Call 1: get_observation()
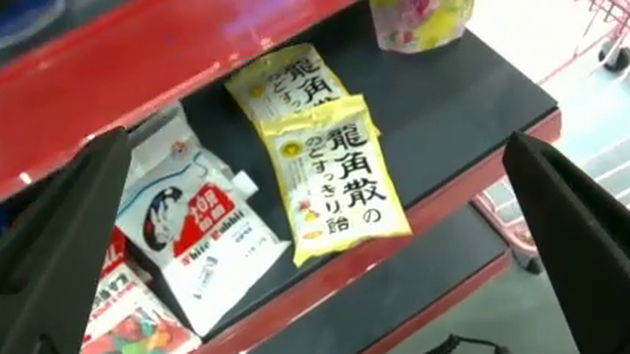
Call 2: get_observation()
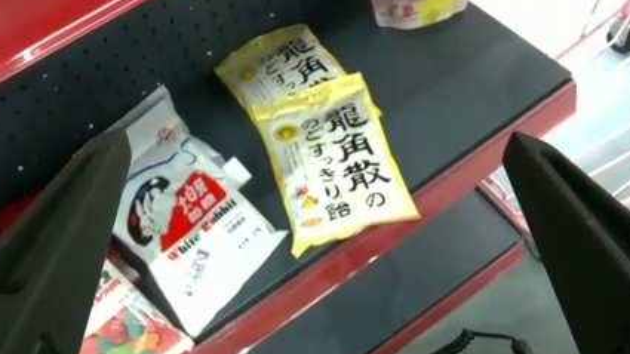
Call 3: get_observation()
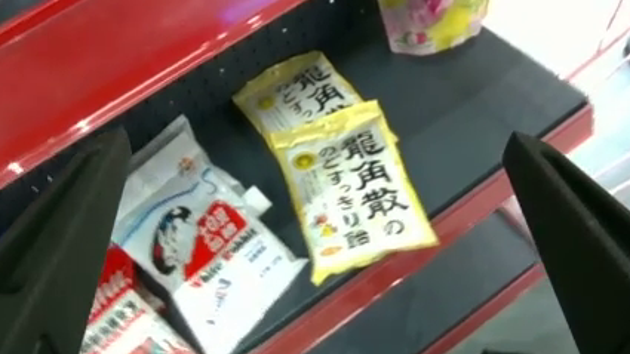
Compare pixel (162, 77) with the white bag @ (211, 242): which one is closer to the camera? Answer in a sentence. I'd say pixel (162, 77).
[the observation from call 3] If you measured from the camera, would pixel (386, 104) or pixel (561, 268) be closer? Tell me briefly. Pixel (561, 268), I think.
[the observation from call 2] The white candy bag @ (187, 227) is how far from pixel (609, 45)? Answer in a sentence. I get 106.6cm.
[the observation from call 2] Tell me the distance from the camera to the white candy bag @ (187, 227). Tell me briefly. Looks like 49.3cm.
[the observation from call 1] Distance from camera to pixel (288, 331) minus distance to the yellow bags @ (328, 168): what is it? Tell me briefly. Roughly 32.2cm.
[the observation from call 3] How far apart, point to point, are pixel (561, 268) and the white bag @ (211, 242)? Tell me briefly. About 43.8cm, straight-line.
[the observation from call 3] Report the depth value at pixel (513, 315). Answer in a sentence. The depth is 96.7cm.
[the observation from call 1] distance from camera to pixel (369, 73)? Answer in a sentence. I'd estimate 66.3cm.
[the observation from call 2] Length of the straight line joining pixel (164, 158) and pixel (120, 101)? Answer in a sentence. They're about 11.6cm apart.
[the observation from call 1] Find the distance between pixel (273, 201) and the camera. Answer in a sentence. I'd say 57.8cm.
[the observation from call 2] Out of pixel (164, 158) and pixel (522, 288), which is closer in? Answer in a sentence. The closer one is pixel (164, 158).
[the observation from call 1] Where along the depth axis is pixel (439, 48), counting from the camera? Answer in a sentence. Its depth is about 67.7cm.
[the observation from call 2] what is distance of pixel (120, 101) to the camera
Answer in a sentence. Pixel (120, 101) sits about 57.7cm away.
